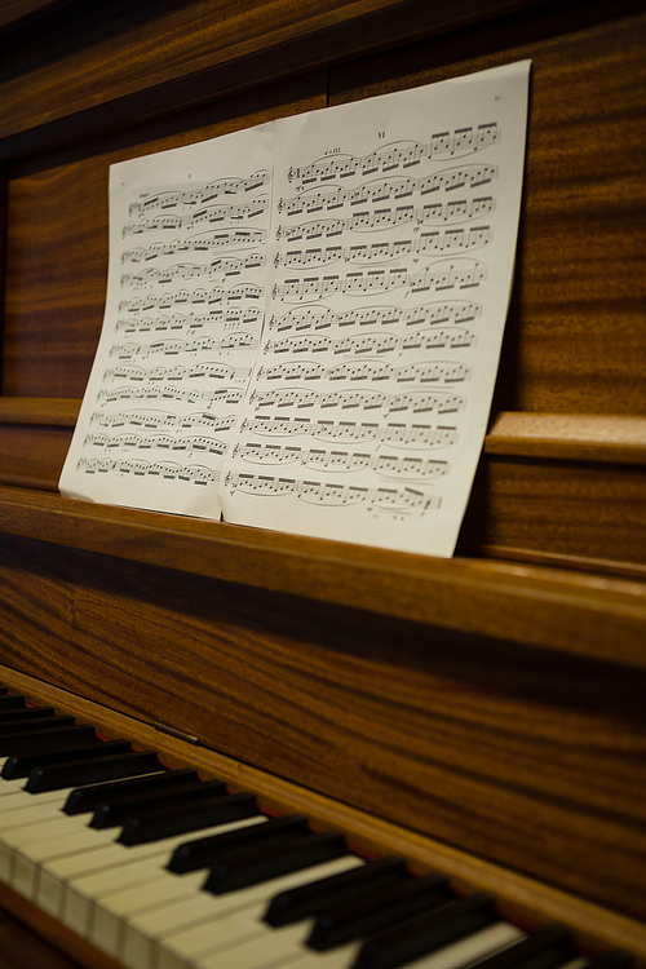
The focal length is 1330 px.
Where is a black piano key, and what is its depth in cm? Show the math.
Pixel: (335, 890)
Edges: (262, 916), (405, 866)
Span in pixels = sqrt((405 - 262)**2 + (916 - 866)**2) = 151 px
True span ~ 7.7 cm
Distance = focal length * true span / span in pixels = 1330 * 7.7 / 151 = 67.8 cm
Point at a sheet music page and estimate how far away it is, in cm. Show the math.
Pixel: (384, 314)
Edges: (330, 535), (434, 85)
Span in pixels = sqrt((434 - 330)**2 + (535 - 85)**2) = 462 px
True span ~ 28.4 cm
Distance = focal length * true span / span in pixels = 1330 * 28.4 / 462 = 81.8 cm
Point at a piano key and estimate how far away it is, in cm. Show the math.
Pixel: (122, 880)
Edges: (60, 908), (259, 821)
Span in pixels = sqrt((259 - 60)**2 + (908 - 821)**2) = 217 px
True span ~ 11.3 cm
Distance = focal length * true span / span in pixels = 1330 * 11.3 / 217 = 69.3 cm
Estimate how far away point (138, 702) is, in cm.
90.6
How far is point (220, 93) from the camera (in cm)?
95.2
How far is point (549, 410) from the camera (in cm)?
76.9
